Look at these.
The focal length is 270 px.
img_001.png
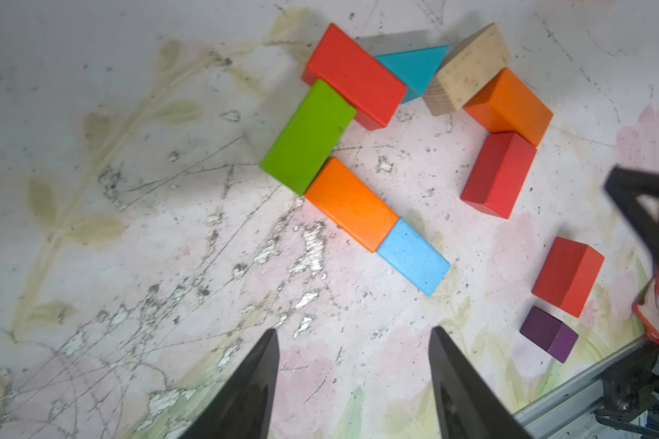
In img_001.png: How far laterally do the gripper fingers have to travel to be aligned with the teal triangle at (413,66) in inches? Right by 1.5 in
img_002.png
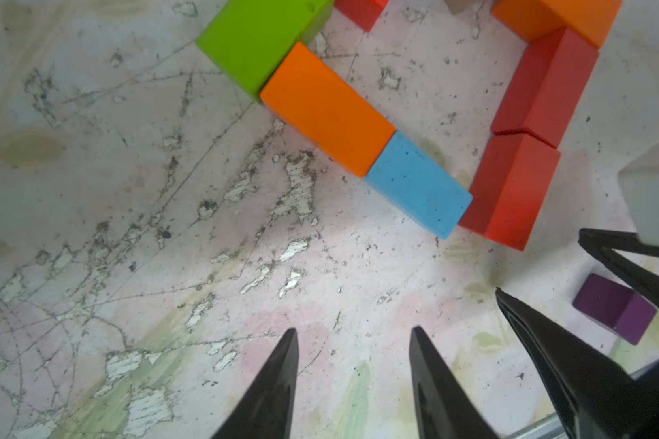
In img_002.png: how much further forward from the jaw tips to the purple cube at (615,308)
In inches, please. 2.8 in
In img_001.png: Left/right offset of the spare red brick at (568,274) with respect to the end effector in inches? Right by 7.7 in
